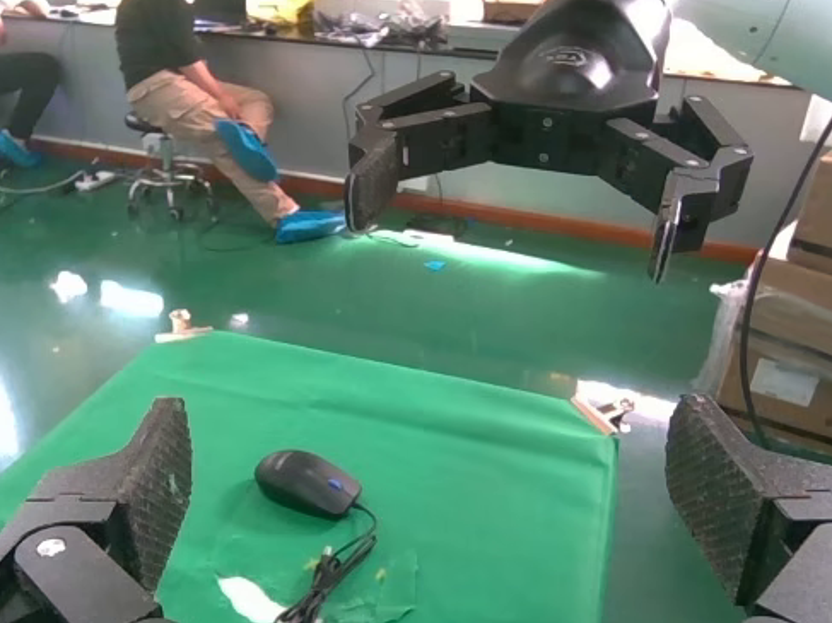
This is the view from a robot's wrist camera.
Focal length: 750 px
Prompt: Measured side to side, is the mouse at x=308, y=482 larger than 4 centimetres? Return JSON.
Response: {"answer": true}

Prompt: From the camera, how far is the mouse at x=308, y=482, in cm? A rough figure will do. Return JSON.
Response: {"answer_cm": 72}

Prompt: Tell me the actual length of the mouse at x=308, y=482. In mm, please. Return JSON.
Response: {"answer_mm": 104}

